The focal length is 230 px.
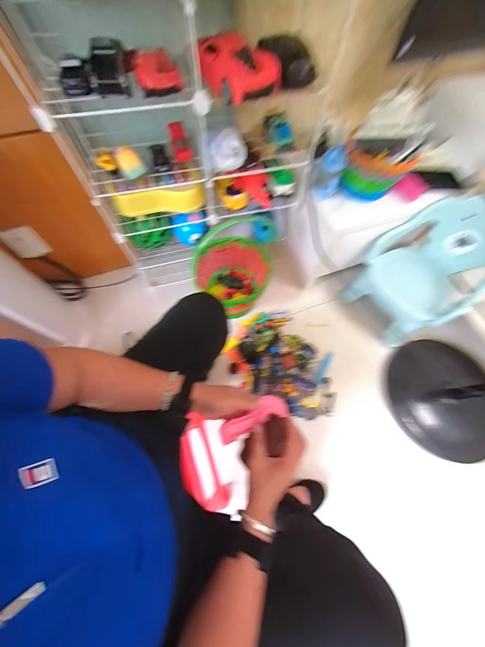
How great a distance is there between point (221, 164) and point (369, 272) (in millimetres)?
676

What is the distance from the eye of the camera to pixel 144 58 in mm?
478

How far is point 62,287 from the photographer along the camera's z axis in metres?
1.004

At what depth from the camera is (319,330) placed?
980 millimetres

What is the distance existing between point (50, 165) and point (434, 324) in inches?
51.42

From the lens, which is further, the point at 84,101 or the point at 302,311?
the point at 302,311

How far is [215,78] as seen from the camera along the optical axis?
480 mm

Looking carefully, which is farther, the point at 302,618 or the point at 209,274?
the point at 209,274

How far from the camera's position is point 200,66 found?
0.443 metres

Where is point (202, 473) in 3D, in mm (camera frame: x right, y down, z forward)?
(-104, 384, 590)

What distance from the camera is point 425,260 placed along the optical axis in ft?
2.939

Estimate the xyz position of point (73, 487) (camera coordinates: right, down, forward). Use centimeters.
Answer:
(-17.3, 16.8, 23.6)

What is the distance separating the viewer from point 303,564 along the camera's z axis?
363 millimetres

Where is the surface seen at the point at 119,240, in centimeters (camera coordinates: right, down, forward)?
(-40.8, -27.5, 76.1)

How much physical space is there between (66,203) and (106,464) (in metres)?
0.905

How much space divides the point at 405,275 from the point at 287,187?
0.560 meters

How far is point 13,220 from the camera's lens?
0.786m

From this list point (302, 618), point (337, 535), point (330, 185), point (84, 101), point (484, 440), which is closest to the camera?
point (302, 618)

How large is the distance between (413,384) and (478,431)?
0.792ft

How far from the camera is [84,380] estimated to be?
0.340 meters

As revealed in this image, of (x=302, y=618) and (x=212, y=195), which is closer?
(x=302, y=618)

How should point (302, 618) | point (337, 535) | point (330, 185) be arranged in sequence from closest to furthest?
point (302, 618) → point (337, 535) → point (330, 185)

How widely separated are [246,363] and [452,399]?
2.551 ft
